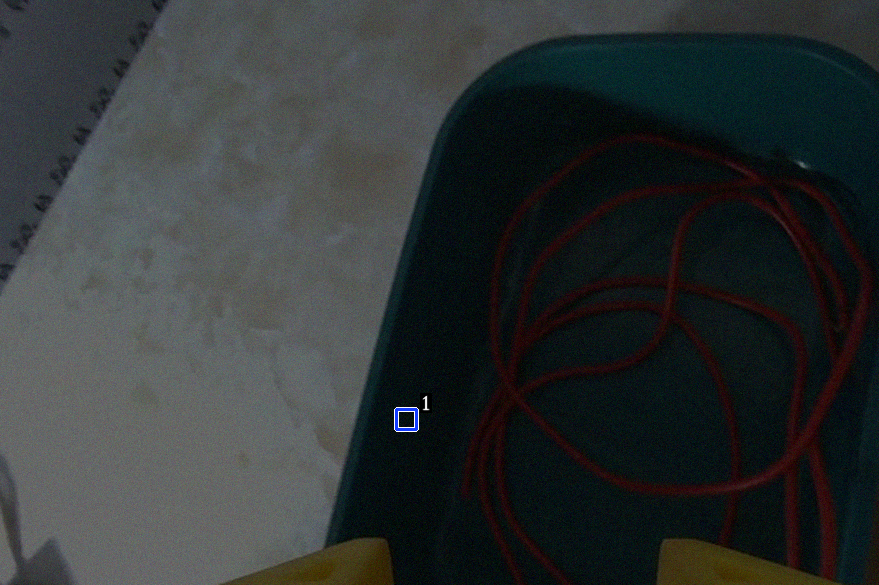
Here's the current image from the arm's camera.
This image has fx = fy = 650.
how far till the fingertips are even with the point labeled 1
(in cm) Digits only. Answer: 14.4
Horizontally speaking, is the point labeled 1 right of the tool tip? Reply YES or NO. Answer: NO
